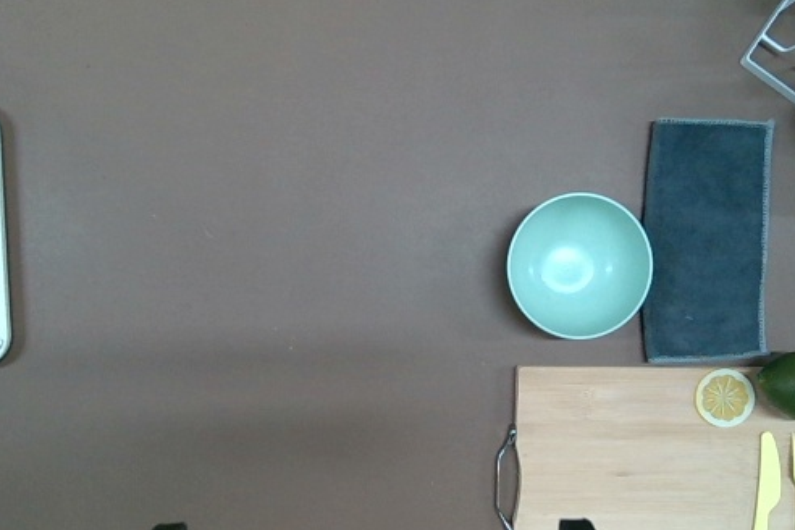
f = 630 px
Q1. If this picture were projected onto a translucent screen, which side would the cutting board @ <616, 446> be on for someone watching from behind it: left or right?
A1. left

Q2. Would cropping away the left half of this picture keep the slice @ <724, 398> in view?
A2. yes

